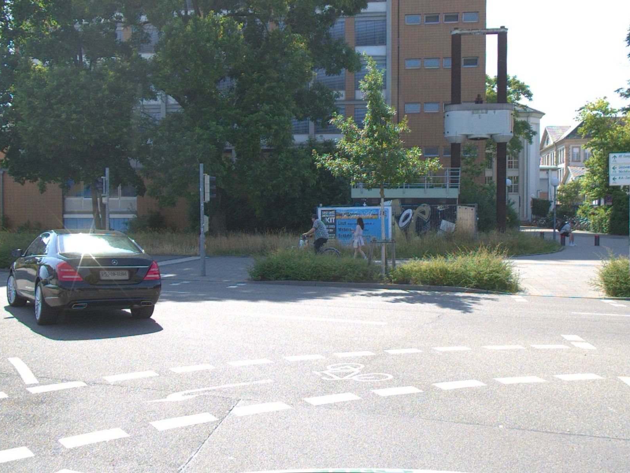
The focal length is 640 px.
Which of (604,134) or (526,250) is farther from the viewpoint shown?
(604,134)

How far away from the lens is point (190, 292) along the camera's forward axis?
15.8m

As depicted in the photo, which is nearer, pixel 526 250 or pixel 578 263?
pixel 578 263

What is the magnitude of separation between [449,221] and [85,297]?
20.5 meters

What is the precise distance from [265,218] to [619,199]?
1071 inches

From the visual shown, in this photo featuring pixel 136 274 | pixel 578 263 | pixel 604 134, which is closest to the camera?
pixel 136 274

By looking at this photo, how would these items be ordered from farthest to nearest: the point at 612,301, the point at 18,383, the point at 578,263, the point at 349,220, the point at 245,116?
1. the point at 245,116
2. the point at 349,220
3. the point at 578,263
4. the point at 612,301
5. the point at 18,383

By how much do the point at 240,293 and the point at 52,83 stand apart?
1637 centimetres

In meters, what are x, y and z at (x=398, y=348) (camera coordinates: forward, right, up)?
(8.39, 1.10, -1.41)

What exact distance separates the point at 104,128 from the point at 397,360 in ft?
75.7

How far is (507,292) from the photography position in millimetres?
15963

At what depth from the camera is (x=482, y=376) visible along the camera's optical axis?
22.4 feet

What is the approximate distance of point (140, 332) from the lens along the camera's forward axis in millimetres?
9620

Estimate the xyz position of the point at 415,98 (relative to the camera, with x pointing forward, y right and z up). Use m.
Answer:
(54.86, 8.72, 11.39)

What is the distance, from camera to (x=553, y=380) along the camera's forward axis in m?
6.61

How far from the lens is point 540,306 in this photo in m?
13.3

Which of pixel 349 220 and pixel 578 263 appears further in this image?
pixel 349 220

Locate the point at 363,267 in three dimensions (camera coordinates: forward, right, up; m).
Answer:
(17.85, 1.36, -0.84)

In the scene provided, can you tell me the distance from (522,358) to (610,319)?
459cm

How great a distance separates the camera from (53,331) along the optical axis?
31.8 feet

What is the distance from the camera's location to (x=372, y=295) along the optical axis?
15.4 m

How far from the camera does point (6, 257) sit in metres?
24.0

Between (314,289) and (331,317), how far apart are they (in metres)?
5.43
